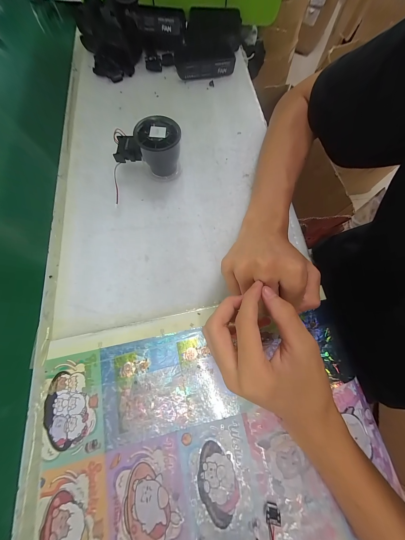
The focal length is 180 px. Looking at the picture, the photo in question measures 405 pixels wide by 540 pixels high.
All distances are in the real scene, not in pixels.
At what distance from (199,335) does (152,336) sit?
0.05 metres

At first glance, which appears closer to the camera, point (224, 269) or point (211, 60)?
point (224, 269)

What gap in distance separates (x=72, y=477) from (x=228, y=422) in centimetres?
14.7

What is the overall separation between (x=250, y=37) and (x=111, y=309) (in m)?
1.02

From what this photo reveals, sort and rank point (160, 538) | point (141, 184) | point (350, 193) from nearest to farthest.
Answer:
1. point (160, 538)
2. point (141, 184)
3. point (350, 193)

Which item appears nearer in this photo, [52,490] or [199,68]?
[52,490]

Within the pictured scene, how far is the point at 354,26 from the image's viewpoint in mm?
939

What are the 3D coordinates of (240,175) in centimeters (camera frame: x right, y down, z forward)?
(6.0, -14.7, 28.3)

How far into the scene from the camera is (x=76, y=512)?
155 mm

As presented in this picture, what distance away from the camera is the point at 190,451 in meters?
0.17

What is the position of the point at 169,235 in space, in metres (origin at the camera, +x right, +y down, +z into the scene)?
(-0.045, -0.046, 0.245)

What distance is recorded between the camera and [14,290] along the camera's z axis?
878 mm

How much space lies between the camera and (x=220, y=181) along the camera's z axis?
27.8 centimetres

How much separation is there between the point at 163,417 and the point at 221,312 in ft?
0.42

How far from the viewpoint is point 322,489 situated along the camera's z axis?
16.9cm

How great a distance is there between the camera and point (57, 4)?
436 mm

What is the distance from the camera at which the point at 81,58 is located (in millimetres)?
350

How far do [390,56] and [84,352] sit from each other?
42.2 centimetres

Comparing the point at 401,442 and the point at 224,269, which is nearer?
the point at 224,269

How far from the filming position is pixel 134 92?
0.32 m

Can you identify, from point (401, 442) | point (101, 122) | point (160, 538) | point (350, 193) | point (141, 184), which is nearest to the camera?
point (160, 538)

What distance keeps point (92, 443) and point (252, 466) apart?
15.3 centimetres

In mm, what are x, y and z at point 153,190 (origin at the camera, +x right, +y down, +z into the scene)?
(-72, -116, 264)
